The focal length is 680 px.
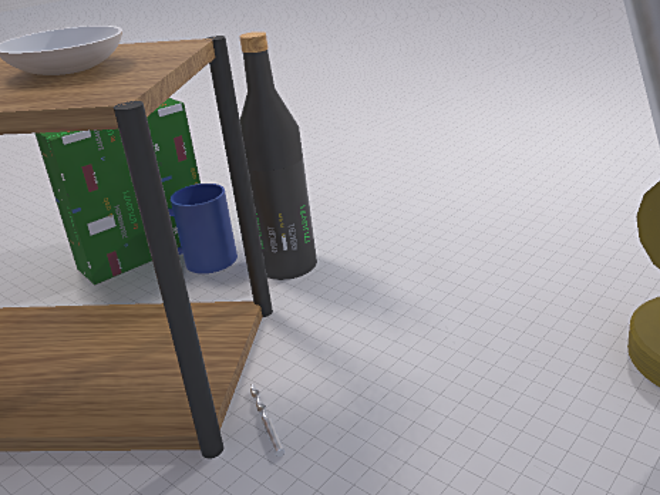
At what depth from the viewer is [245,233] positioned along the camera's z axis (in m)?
0.756

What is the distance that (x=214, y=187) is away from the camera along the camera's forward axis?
91.9cm

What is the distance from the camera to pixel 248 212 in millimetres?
743

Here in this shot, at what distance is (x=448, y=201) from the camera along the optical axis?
102.2 cm

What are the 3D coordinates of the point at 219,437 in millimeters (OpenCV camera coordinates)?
(-96, 166, 624)

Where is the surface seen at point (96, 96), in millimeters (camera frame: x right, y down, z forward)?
(-171, -112, 509)

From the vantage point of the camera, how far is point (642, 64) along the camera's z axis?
55.2cm

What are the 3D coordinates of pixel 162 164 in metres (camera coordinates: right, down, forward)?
(-0.221, -0.112, 0.920)

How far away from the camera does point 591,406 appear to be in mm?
620

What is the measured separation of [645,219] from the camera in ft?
1.900

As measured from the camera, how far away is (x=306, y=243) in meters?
0.867

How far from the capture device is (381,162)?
3.880 feet
